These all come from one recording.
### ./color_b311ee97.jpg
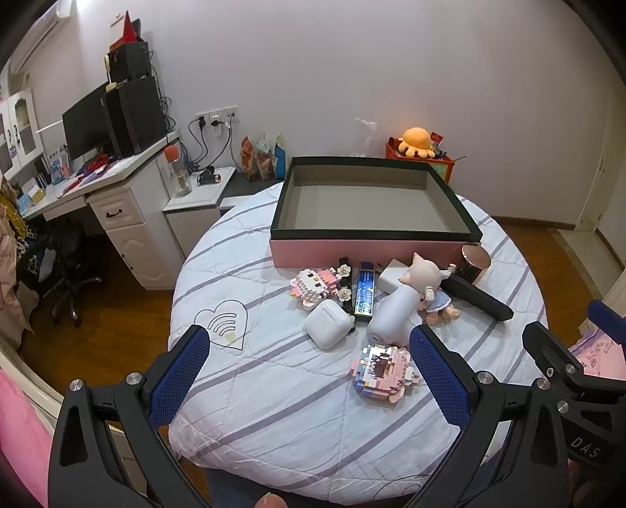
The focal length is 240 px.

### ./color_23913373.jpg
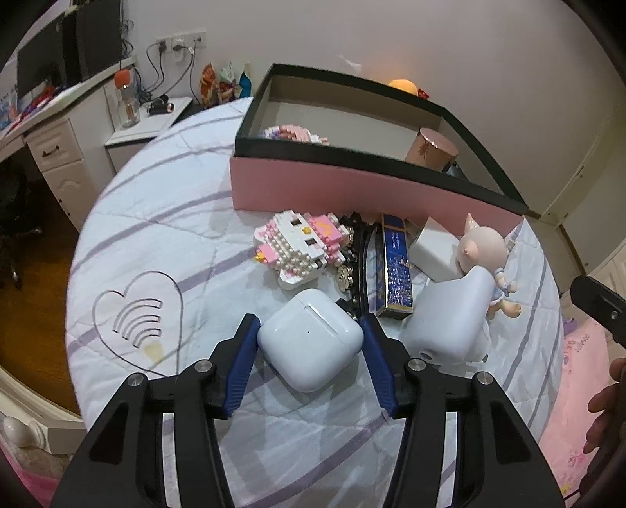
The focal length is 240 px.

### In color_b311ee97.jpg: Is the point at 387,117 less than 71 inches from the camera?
Yes.

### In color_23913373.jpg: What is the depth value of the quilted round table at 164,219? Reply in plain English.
Around 6.0 inches.

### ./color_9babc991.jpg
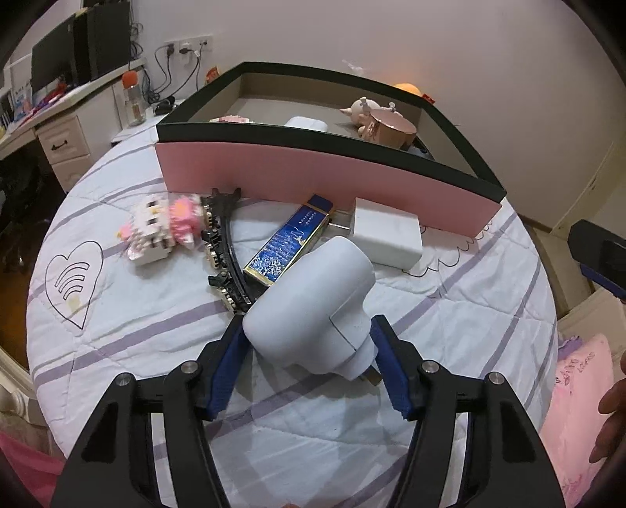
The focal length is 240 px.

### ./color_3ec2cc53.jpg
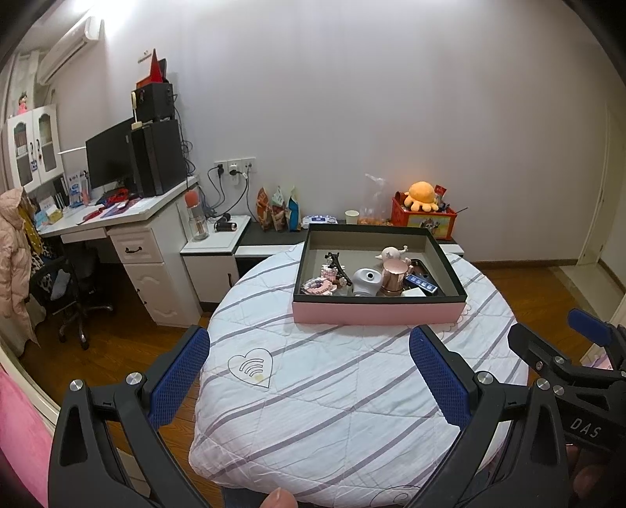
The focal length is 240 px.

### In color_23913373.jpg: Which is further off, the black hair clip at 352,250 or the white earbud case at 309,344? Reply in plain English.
The black hair clip is the more distant one.

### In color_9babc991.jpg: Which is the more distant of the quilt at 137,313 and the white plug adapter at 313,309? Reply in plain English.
I think the quilt.

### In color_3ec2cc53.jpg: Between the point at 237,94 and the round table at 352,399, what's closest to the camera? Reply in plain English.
Should be the round table at 352,399.

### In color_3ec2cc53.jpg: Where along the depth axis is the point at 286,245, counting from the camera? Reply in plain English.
About 47.0 inches.

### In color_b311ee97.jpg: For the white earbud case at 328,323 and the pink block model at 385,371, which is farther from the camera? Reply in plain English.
The white earbud case is further away.

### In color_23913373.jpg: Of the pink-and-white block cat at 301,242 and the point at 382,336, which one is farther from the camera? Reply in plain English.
The pink-and-white block cat at 301,242 is farther.

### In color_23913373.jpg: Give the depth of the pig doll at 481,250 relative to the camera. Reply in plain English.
5.1 inches.

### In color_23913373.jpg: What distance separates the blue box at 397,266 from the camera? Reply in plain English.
Approximately 6.0 inches.

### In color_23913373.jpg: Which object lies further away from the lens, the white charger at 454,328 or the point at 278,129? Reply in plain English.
I think the point at 278,129.

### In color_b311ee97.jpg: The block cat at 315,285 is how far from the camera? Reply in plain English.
10.5 inches.

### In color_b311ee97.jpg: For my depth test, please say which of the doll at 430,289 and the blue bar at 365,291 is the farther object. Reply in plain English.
The blue bar is the farther one.

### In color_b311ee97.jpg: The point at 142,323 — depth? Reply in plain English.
About 42.3 inches from the camera.

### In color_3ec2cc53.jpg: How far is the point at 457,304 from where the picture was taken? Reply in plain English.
13.0 inches.

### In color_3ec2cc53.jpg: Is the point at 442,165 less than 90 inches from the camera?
Yes.

